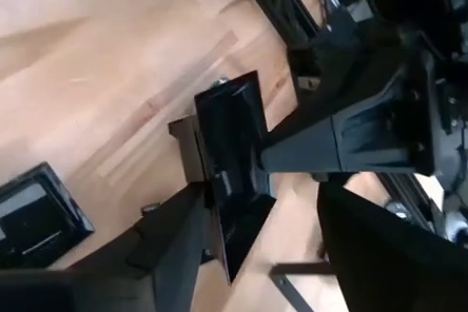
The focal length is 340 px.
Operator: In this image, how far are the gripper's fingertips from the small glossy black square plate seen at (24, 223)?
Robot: About 19.4 cm.
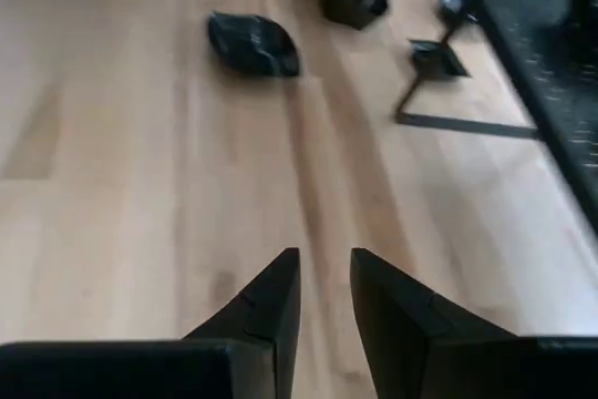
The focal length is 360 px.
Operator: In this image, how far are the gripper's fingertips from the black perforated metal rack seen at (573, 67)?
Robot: About 23.6 cm.
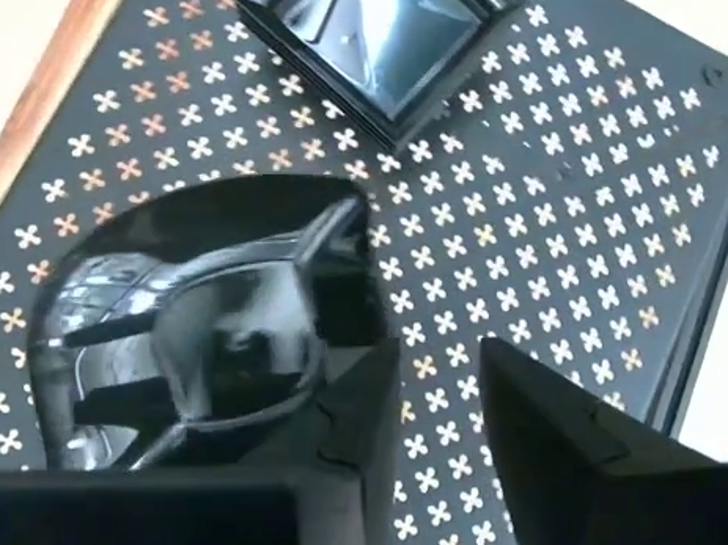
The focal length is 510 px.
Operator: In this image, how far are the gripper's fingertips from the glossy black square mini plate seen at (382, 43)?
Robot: About 9.4 cm.
